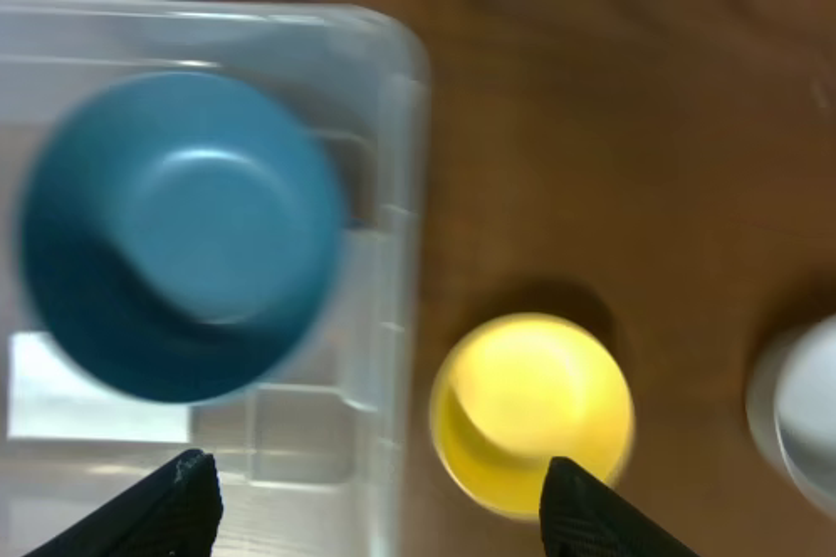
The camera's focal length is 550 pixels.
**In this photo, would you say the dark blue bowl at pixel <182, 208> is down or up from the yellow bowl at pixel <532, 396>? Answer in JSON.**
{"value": "up"}

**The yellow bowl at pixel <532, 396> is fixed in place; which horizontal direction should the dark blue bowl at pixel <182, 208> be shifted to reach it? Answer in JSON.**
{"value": "right"}

